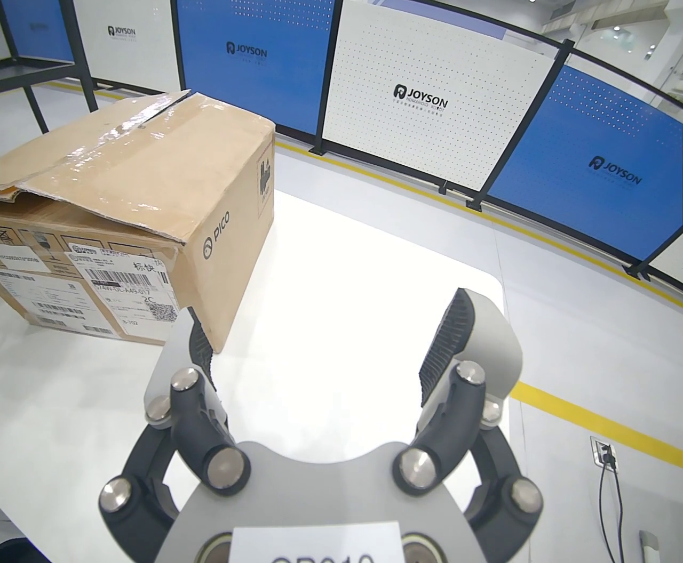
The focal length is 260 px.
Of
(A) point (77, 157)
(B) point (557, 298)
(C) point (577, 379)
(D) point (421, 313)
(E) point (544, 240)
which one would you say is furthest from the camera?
(E) point (544, 240)

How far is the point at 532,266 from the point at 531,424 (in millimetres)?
1152

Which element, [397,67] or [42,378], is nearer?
[42,378]

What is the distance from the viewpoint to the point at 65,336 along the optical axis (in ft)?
0.941

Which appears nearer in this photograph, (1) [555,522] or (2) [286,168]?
(1) [555,522]

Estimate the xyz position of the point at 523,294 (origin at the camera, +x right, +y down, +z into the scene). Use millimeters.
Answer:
(1167, 47, 1528)

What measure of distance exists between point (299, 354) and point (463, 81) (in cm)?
230.7

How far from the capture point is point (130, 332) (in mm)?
284

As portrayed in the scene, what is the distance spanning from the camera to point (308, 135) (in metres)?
2.363

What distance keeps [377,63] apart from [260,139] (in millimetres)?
2165

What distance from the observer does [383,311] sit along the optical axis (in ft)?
1.277

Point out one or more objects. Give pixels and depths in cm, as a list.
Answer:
- bare table (331, 257): 44.9 cm

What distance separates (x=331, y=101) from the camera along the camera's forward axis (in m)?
2.110

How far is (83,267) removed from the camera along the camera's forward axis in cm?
21.4

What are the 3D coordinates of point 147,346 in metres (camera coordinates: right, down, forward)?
(-0.209, 0.069, 0.296)

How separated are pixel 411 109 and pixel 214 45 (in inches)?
69.77

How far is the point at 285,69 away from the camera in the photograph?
2.058 meters

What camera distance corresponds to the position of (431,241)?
5.658 ft
